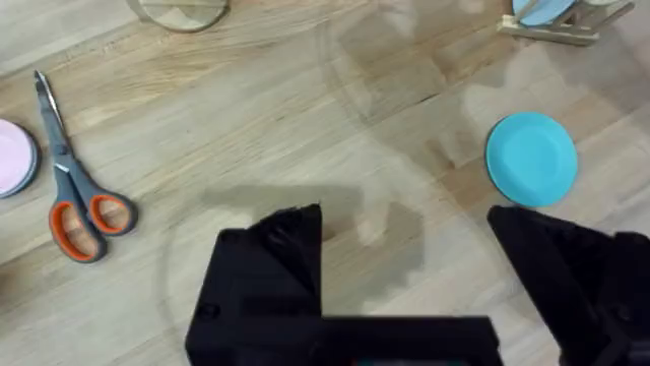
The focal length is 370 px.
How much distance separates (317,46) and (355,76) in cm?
5.8

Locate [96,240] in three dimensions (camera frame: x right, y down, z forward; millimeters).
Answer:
(-227, 54, 372)

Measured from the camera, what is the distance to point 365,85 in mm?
437

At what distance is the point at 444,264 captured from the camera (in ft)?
1.384

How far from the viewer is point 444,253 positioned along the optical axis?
42.3cm

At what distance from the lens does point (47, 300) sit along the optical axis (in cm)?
37.3

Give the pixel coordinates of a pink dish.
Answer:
(10, 158)

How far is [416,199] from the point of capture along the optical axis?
1.402 feet

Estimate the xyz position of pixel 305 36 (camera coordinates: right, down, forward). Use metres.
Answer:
(-0.020, -0.178, 0.437)

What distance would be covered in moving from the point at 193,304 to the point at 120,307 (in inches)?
2.86

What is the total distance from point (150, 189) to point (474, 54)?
41.3 cm

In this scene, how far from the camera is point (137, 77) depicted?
1.344ft

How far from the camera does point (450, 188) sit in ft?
1.422

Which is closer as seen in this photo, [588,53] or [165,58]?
[165,58]

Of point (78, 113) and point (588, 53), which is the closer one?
point (78, 113)

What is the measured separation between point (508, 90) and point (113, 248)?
0.489 metres

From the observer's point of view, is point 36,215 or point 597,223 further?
point 597,223

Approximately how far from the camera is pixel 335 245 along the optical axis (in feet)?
1.348
